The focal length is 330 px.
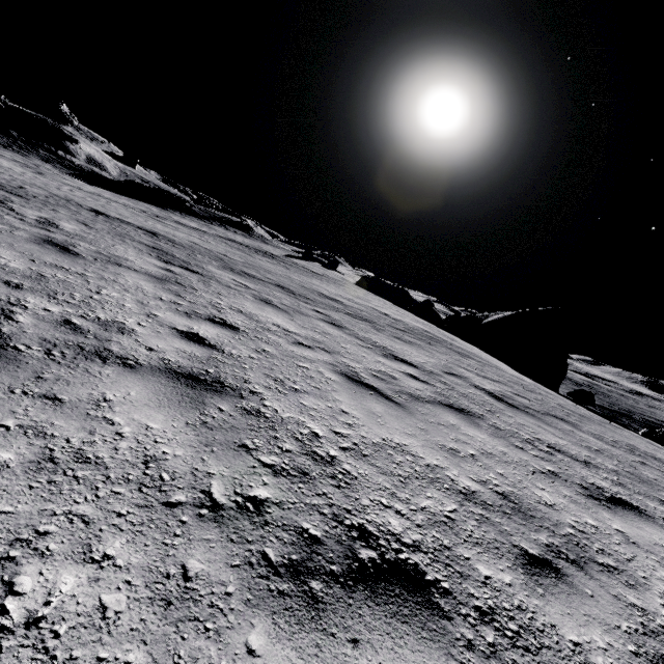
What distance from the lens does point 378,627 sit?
1527mm

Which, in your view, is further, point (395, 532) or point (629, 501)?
point (629, 501)

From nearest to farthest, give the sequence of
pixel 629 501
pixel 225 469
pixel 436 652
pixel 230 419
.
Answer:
1. pixel 436 652
2. pixel 225 469
3. pixel 230 419
4. pixel 629 501

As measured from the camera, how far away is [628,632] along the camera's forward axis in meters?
2.09

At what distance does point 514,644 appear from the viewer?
1.71 meters

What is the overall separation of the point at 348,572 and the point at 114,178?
59697 mm

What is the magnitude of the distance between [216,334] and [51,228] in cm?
539

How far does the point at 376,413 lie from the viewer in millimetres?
3990

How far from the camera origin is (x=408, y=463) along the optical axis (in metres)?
3.11

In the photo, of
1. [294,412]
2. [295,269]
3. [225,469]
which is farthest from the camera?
[295,269]

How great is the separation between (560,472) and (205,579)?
4684 millimetres

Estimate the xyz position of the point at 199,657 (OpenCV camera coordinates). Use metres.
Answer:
(-0.47, 1.16, 1.18)

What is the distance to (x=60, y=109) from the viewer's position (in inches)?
2522

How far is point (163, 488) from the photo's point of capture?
5.95ft

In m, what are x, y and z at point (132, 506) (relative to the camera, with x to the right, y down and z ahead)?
(-0.99, 0.86, 1.64)

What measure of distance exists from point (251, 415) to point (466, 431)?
10.3 feet

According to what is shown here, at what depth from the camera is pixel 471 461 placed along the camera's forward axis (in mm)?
3707

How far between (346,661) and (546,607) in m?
1.47

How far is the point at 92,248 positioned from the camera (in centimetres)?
666

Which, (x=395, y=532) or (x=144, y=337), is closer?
(x=395, y=532)

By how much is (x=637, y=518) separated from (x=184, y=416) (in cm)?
510

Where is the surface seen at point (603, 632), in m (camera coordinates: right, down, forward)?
(1.65, 1.82, 2.02)

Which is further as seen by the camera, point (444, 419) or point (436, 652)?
point (444, 419)
